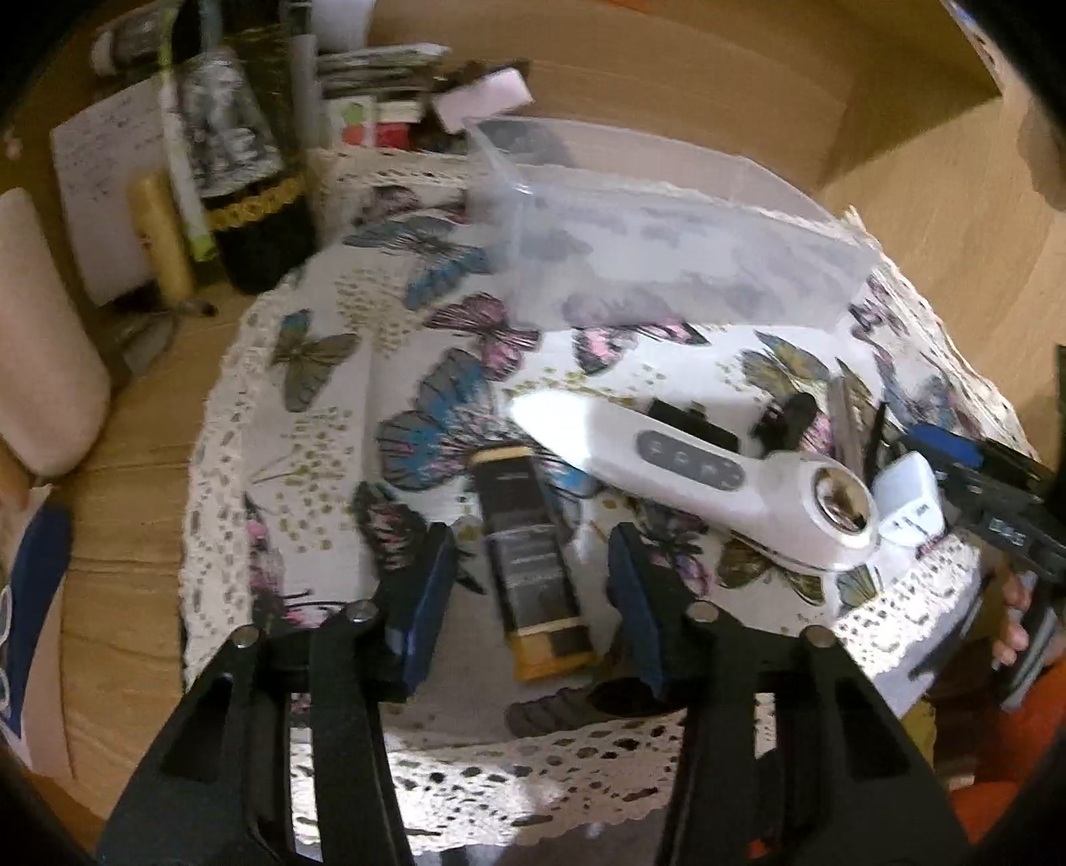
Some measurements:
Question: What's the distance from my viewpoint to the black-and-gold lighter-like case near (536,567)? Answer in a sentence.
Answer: The depth of the black-and-gold lighter-like case near (536,567) is 11.8 cm.

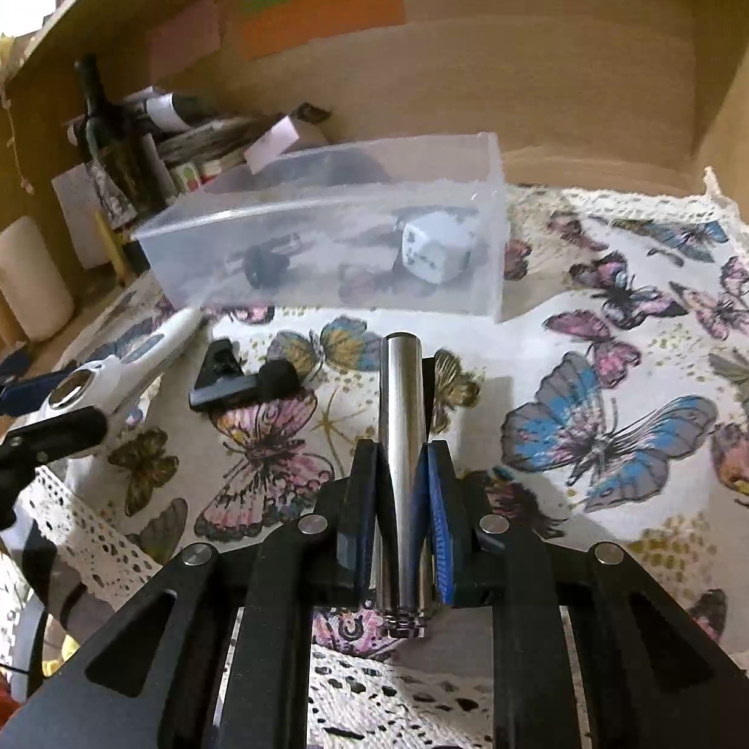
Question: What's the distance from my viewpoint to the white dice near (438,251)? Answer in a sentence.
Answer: The depth of the white dice near (438,251) is 18.5 cm.

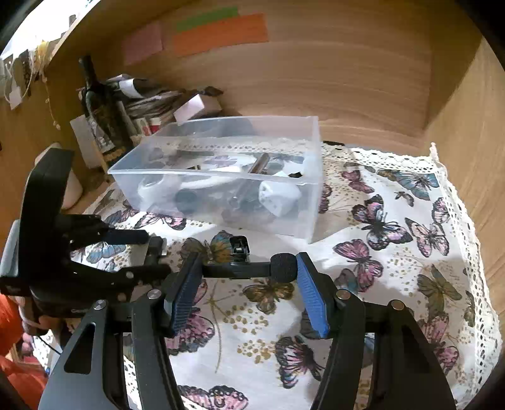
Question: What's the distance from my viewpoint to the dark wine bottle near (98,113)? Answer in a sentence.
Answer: The depth of the dark wine bottle near (98,113) is 25.3 cm.

